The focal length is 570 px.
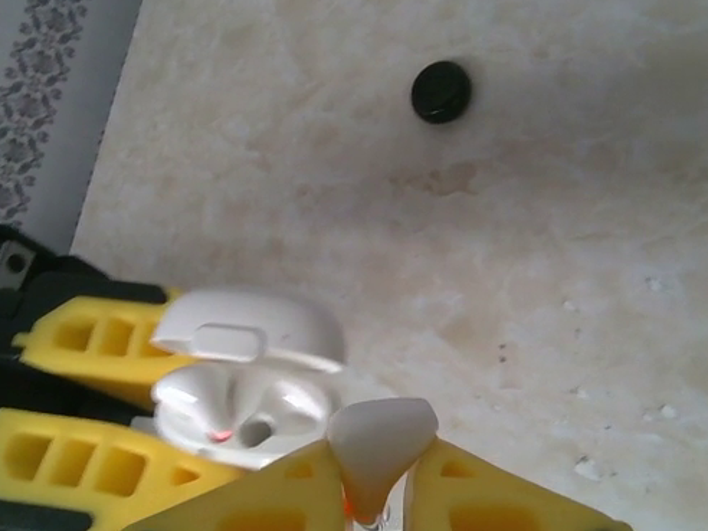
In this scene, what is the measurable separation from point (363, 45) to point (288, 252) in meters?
0.20

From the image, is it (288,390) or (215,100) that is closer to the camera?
(288,390)

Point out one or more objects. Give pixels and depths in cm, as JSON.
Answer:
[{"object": "small black round disc", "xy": [441, 92], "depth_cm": 42.2}, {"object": "small white plastic earbud", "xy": [379, 445], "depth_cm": 7.8}]

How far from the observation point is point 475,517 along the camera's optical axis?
7.1 cm

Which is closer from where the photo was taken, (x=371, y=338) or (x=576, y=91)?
(x=576, y=91)

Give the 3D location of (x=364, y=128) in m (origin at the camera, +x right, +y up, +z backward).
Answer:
(0.009, 0.117, -0.484)

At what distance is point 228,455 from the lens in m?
0.13

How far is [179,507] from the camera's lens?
0.07 m

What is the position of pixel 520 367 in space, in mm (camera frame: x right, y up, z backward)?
(108, -66, -365)

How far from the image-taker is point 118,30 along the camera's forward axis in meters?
0.81

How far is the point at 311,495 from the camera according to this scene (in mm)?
73

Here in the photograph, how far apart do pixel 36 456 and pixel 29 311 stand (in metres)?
0.04

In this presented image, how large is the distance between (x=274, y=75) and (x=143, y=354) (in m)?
0.47

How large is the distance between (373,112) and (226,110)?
0.19 meters

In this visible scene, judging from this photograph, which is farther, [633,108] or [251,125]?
[251,125]

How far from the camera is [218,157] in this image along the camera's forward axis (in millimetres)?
591

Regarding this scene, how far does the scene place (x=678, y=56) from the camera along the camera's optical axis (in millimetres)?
347

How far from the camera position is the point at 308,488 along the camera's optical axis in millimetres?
75
